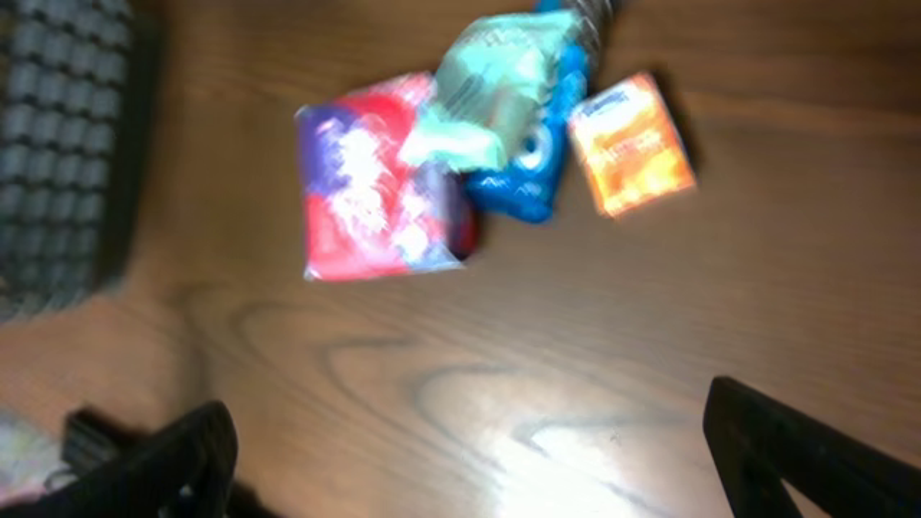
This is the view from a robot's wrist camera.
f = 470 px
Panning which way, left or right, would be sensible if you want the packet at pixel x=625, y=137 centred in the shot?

right

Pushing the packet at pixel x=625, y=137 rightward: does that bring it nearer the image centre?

no

